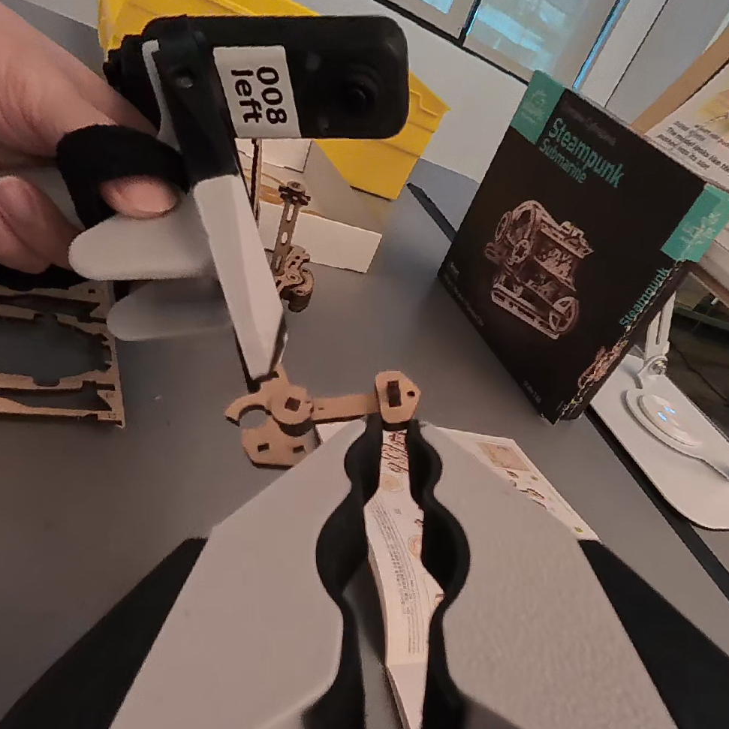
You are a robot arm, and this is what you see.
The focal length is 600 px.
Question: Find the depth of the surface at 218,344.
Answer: approximately 13.5 inches

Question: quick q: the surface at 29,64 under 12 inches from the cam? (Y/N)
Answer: Y

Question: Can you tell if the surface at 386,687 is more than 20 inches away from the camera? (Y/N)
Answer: N

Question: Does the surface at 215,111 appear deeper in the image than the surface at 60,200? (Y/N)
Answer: N

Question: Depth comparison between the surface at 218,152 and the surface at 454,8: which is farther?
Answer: the surface at 454,8

